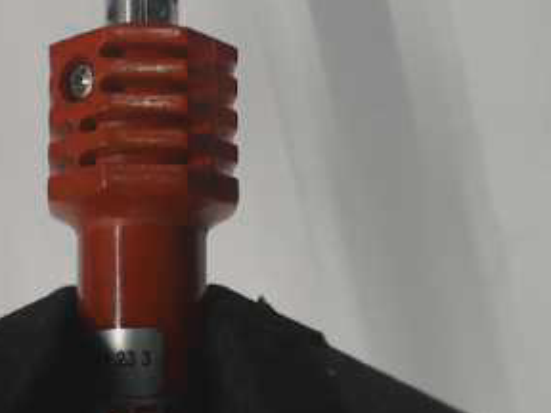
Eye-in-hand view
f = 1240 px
Input: camera to the soldering iron at column 142, row 123 distance pls
Answer in a sentence.
Output: I'd say 15.1cm.
Input: camera to point column 460, row 8 distance pls
Answer in a sentence.
Output: I'd say 21.9cm.
Input: camera to point column 264, row 100 distance pls
Answer in a sentence.
Output: I'd say 21.8cm.
Input: camera to point column 412, row 195 distance pls
Answer in a sentence.
Output: I'd say 22.0cm.
Input: camera to point column 381, row 4 distance pls
Answer in a sentence.
Output: I'd say 21.9cm.
Input: camera to point column 301, row 29 distance pls
Answer in a sentence.
Output: I'd say 21.8cm.
